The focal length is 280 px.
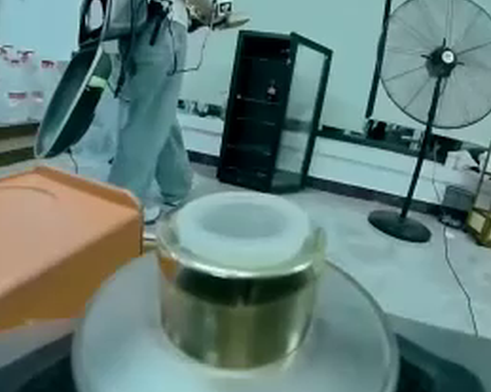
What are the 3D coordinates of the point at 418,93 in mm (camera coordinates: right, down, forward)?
(1041, -591, 1524)

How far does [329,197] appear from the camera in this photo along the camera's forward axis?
2.133 metres

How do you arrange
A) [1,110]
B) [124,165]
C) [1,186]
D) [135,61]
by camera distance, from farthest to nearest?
[1,110] → [124,165] → [135,61] → [1,186]

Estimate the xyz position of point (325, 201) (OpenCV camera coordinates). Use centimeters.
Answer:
(57.3, 4.5, 204.6)

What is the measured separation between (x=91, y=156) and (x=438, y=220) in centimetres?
275.7

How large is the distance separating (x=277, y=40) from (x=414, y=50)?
844mm

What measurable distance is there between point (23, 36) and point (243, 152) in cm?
296.9

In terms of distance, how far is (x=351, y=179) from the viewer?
2.202 meters

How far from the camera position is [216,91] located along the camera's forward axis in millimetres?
2413

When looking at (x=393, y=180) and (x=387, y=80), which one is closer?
(x=387, y=80)

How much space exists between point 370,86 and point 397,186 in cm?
83.6

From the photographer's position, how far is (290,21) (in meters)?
2.114

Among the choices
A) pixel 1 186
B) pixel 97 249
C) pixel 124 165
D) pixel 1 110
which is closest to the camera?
pixel 97 249

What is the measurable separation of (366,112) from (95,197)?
7.777ft

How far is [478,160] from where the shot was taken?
2097 millimetres

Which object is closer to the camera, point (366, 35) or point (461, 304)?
point (461, 304)

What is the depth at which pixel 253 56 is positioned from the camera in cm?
189.2

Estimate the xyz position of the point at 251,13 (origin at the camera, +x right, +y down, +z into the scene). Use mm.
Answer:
(67, -1539, 2153)

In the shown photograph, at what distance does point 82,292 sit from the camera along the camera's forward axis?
0.535 feet

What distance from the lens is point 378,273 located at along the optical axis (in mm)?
1251

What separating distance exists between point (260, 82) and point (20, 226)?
193.8cm

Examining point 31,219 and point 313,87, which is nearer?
point 31,219

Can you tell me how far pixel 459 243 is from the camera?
1693 millimetres
